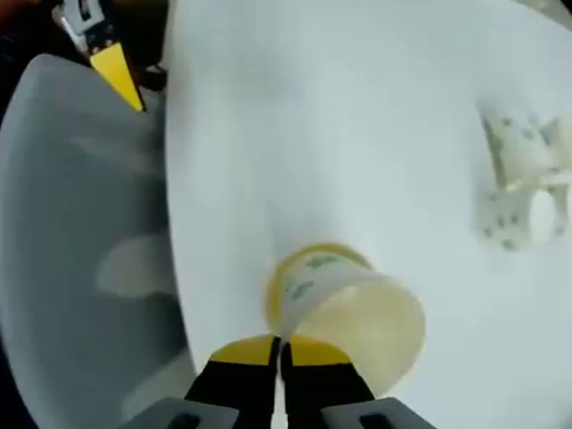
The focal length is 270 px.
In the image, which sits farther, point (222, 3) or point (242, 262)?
point (222, 3)

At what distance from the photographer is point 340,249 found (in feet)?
0.775

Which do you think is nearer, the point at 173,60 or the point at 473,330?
the point at 473,330

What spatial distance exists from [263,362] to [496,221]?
9.45 inches

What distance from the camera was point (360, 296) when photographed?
0.322ft

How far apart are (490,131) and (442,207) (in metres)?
0.124

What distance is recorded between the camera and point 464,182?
239 millimetres

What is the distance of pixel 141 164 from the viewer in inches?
10.09

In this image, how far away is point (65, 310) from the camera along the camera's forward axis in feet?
0.544

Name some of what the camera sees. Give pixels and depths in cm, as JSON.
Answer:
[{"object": "grey chair", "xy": [75, 226], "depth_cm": 18.6}]

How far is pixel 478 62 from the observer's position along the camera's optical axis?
25.2cm

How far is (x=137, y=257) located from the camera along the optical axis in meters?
0.249

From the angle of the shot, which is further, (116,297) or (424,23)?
(424,23)

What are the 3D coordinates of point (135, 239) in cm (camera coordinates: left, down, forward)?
(15.7, 2.6, 24.8)

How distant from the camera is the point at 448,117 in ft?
0.810

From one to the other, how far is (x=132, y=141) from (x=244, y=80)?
13.6 cm

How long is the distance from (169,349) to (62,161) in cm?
23.8

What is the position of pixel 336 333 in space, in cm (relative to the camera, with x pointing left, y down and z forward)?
(-2.0, 4.7, 9.8)
